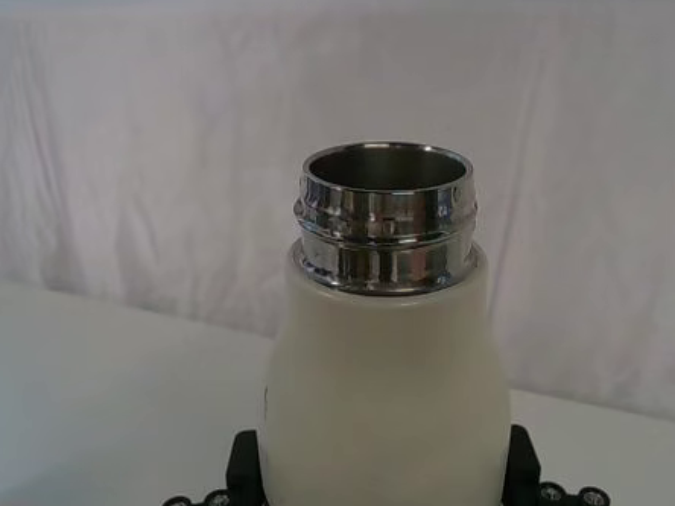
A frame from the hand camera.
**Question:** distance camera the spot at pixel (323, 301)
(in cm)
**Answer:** Its depth is about 13.4 cm.

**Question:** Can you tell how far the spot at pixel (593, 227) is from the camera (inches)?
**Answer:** That's 18.7 in.

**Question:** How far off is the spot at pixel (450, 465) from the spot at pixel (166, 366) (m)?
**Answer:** ~0.446 m

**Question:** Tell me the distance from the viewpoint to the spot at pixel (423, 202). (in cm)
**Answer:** Estimated at 12.6 cm.

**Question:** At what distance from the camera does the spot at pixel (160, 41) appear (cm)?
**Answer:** Maybe 58.2 cm.

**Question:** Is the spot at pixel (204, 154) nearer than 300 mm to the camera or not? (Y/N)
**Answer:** N

